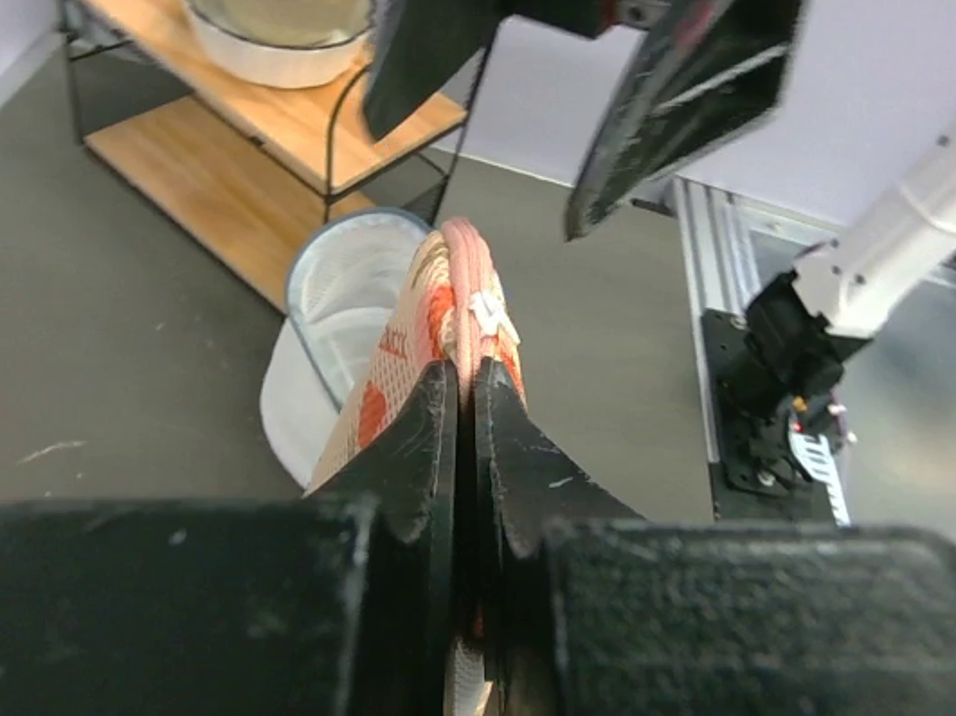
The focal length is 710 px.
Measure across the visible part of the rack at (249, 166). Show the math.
Actual size ≈ 46.0 cm
Edge pixels: (62, 19), (439, 208)
Size in the image = √((439 - 62)² + (208 - 19)²) = 422 px
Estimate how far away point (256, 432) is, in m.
0.525
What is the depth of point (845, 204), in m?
0.882
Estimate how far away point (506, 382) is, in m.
0.129
